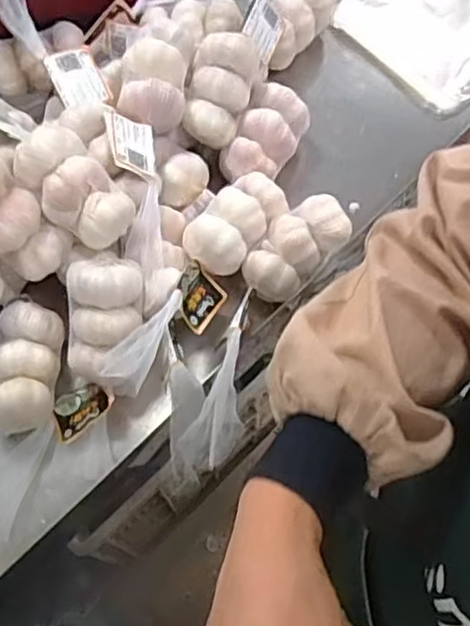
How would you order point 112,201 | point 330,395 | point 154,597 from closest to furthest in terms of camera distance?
1. point 330,395
2. point 112,201
3. point 154,597

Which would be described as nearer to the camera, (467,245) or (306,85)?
(467,245)

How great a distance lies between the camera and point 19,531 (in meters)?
0.538

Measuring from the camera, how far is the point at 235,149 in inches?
25.11

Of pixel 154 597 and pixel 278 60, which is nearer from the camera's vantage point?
pixel 278 60

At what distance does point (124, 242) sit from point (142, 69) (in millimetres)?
161

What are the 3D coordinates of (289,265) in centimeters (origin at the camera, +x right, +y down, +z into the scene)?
(5.0, -4.2, 59.4)

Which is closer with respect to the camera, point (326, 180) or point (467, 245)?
point (467, 245)

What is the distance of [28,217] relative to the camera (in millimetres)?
550

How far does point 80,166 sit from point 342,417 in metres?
0.340

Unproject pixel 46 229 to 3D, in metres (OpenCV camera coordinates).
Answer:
(-0.163, -0.071, 0.563)

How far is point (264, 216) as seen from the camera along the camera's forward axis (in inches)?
24.00

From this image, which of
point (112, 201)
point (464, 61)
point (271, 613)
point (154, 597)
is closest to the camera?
point (271, 613)

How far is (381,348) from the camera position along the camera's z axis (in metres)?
0.344

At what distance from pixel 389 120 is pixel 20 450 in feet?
1.684

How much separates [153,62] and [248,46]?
0.097 meters

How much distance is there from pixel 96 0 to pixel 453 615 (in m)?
0.671

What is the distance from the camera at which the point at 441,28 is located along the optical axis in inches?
29.32

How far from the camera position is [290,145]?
26.09 inches

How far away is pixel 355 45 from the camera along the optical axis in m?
0.760

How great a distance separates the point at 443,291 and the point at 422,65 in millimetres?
470

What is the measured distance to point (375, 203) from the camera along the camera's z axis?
679 millimetres

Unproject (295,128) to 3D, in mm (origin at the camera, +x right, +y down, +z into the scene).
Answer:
(61, -183, 667)
